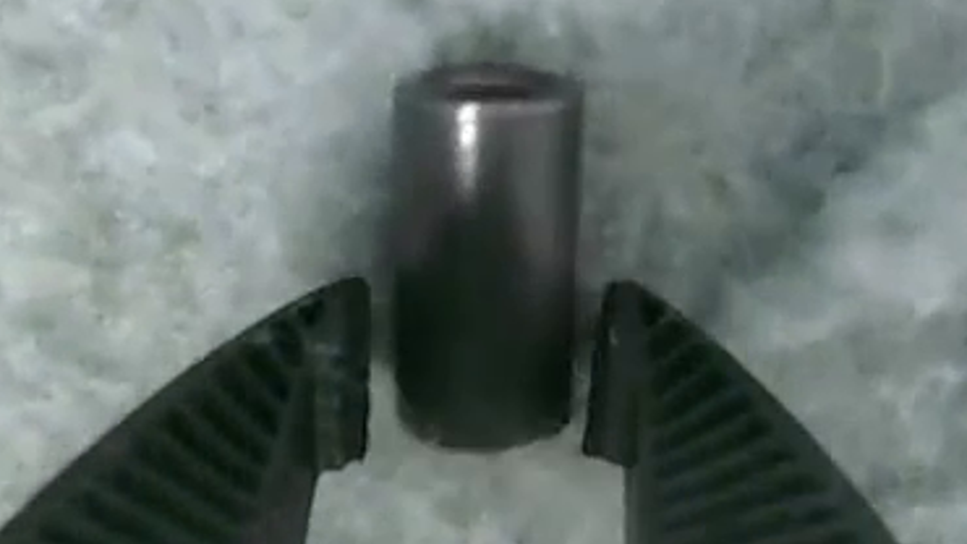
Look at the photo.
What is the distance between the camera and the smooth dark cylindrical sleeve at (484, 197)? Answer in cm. 10.5 cm
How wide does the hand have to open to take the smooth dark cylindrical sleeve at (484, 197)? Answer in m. 0.018 m
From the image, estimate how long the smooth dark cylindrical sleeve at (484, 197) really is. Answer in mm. 37 mm
